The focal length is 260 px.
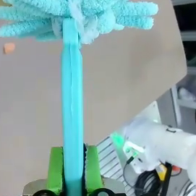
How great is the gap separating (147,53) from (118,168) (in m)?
0.43

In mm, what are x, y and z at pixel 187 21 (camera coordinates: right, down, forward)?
(807, -657, 2163)

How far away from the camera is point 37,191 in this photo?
10.5 cm

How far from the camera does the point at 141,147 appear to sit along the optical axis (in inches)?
34.23

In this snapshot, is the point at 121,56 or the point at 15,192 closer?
the point at 15,192

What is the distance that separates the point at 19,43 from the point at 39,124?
0.18 metres

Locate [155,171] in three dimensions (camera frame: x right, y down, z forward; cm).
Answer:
(24.9, 30.4, 105.6)

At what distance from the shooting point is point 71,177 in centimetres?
12.0

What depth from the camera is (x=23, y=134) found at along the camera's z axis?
542 mm

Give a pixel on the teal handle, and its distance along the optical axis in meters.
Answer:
(71,104), 0.119 meters

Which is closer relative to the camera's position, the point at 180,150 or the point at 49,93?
the point at 49,93

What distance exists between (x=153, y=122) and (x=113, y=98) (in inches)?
11.12

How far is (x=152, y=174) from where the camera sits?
1.04 m

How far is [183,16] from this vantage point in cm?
214.0

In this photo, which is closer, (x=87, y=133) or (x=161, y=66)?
(x=87, y=133)

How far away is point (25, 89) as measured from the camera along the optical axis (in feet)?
1.74

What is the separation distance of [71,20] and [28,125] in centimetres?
46.7

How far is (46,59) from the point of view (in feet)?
1.81
